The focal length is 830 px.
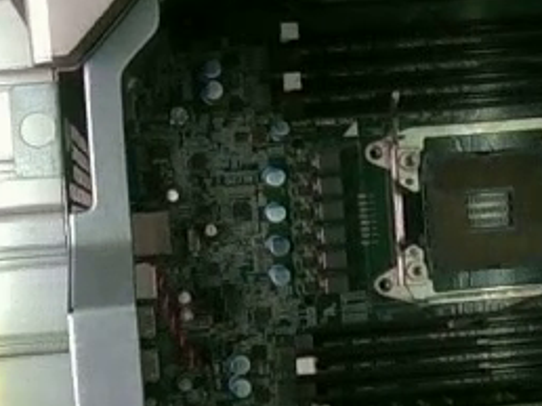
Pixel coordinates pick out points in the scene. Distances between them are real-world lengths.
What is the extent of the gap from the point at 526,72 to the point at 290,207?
0.12m

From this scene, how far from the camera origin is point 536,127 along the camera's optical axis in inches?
14.54

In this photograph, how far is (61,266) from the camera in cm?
35.9

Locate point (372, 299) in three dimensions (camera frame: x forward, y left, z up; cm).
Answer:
(35.8, -4.3, -4.2)

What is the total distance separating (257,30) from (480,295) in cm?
14.7

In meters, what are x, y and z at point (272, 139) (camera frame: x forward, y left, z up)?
(0.354, 0.000, 0.026)

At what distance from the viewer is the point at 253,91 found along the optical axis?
35.5 cm

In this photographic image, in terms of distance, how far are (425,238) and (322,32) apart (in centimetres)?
9.7

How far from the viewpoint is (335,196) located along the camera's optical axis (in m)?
0.35

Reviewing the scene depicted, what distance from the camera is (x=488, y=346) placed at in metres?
0.36

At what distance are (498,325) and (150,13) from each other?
21.9 cm

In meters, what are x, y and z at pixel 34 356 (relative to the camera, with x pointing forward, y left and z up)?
(0.356, 0.105, -0.068)

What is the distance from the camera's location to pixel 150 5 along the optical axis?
0.716 feet

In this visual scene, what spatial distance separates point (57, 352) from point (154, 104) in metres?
0.12

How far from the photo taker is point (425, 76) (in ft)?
1.19

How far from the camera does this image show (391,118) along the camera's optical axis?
1.186 feet

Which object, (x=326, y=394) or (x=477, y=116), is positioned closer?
(x=326, y=394)

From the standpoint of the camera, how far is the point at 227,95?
0.35 m

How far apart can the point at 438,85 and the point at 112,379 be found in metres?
0.22
